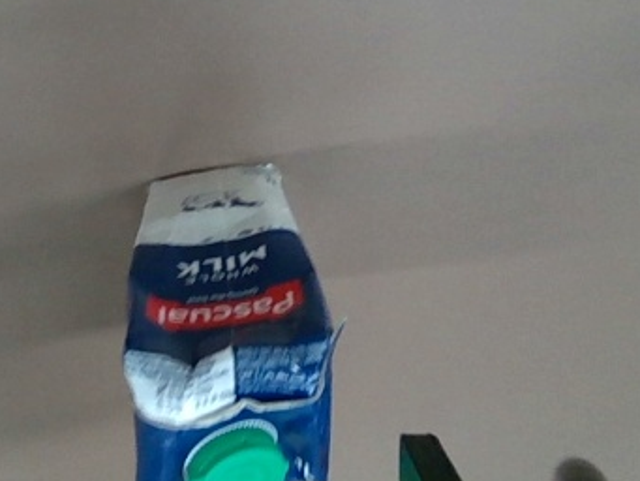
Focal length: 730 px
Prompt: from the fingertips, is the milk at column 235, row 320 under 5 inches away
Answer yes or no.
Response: yes

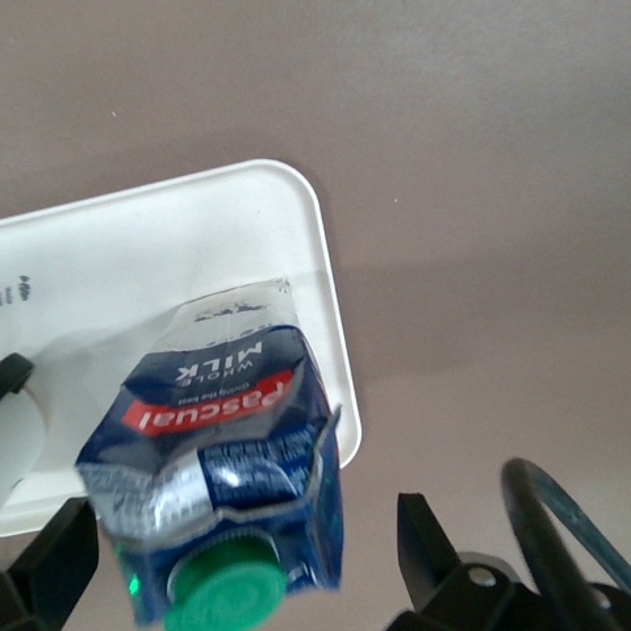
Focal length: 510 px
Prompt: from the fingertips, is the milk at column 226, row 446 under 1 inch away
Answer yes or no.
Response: no

